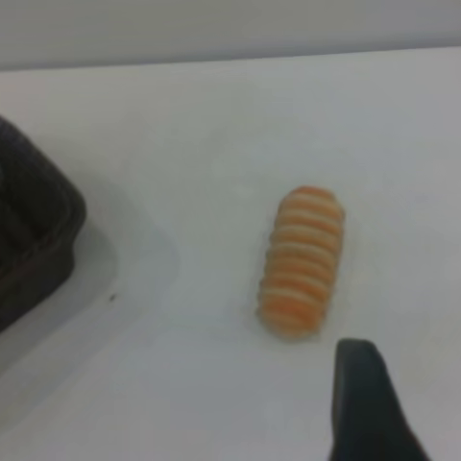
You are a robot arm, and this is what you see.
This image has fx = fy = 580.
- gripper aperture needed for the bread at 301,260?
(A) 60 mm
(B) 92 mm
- (A) 60 mm
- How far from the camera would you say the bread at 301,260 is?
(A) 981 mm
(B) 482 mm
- (B) 482 mm
